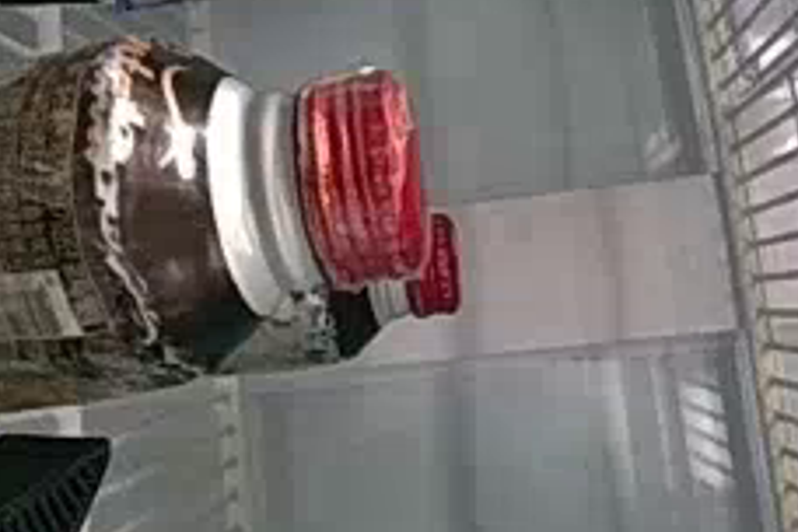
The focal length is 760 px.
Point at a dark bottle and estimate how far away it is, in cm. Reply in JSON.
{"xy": [47, 225], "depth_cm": 11.1}
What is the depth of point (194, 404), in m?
0.382
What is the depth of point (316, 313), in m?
0.255
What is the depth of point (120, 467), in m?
0.298
